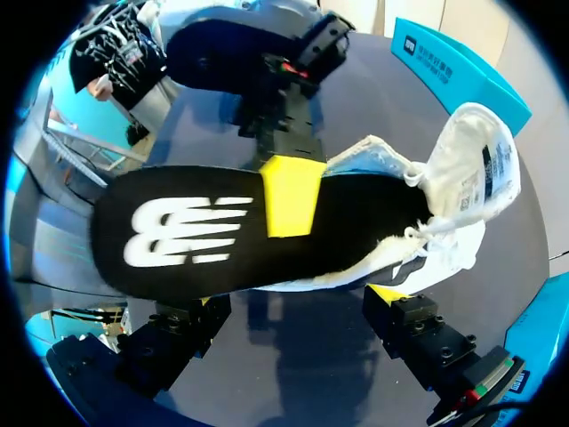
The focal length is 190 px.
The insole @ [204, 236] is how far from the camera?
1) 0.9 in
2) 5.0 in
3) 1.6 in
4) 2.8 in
4

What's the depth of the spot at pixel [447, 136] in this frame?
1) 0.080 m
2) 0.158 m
1

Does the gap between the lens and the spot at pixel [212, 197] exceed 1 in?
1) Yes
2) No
1

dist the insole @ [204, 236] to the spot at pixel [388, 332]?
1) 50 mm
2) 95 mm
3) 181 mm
2

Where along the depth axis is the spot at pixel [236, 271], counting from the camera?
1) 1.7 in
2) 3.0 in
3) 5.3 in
2

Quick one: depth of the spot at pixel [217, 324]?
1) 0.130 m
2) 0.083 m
2

